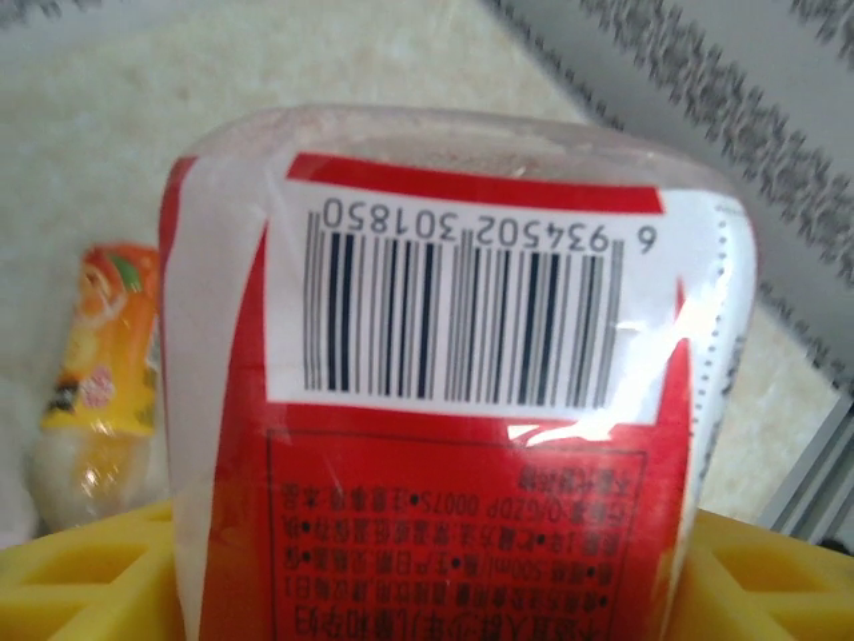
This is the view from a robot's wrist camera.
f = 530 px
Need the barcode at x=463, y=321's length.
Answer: Approx. 2.7 cm
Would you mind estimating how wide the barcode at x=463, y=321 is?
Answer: Approx. 1.5 cm
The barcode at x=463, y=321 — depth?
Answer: Approx. 4.5 cm
